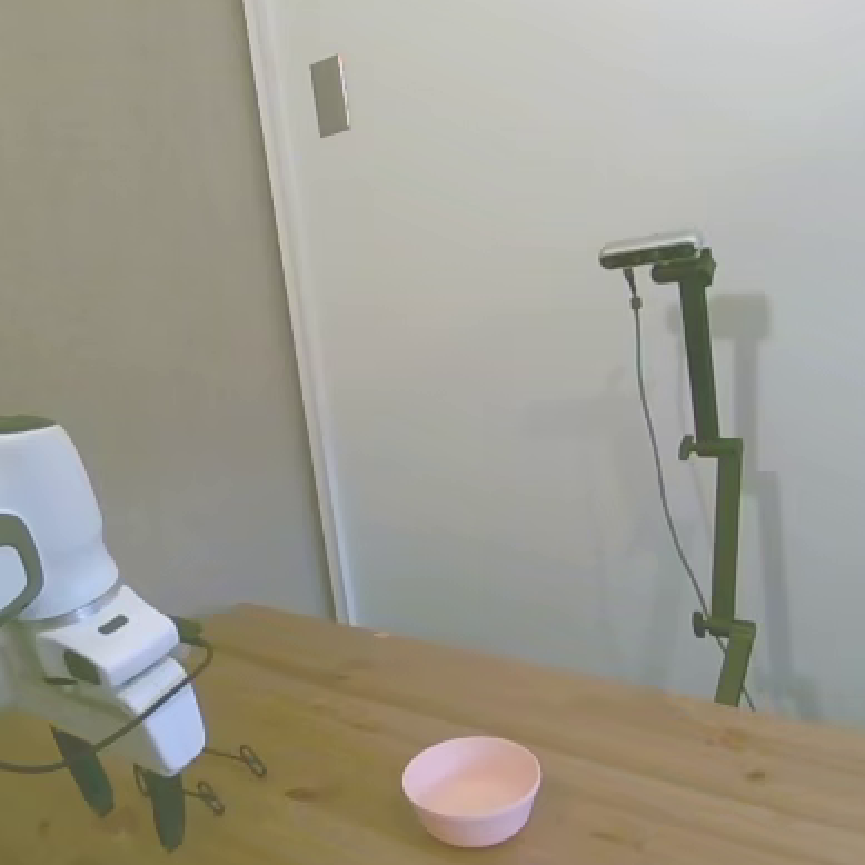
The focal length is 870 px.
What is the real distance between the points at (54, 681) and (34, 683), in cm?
6.6
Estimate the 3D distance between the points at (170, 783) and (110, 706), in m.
0.08
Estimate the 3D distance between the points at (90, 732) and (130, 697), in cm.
9.8
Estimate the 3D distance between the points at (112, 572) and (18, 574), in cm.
8.5
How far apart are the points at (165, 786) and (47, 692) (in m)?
0.12
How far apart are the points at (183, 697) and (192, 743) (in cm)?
3.5
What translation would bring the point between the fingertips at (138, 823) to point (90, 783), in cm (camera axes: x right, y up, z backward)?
-4.2, 3.1, -0.5
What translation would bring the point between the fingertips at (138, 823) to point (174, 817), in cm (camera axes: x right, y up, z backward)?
3.8, 2.0, 4.0
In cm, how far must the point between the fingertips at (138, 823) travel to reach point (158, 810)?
7.2
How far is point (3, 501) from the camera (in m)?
0.55
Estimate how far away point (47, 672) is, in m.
0.61
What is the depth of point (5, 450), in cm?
55.4
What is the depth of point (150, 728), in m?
0.59
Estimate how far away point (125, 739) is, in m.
0.63
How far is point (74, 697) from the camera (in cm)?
65.1
